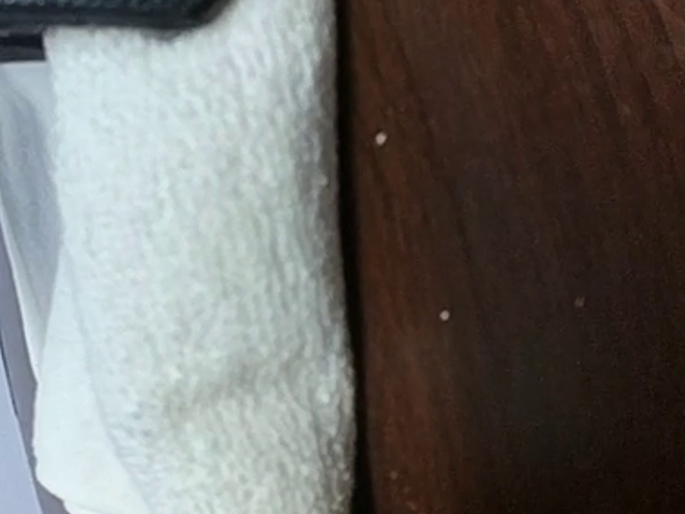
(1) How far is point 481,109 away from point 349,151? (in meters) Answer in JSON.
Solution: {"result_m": 0.02}
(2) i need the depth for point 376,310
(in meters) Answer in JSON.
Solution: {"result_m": 0.08}
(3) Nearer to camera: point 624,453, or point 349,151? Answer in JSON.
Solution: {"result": "point 624,453"}
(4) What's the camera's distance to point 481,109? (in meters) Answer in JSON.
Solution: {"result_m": 0.06}
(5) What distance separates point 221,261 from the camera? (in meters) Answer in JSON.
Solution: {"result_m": 0.07}
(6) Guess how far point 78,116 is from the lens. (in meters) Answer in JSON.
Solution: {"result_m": 0.06}
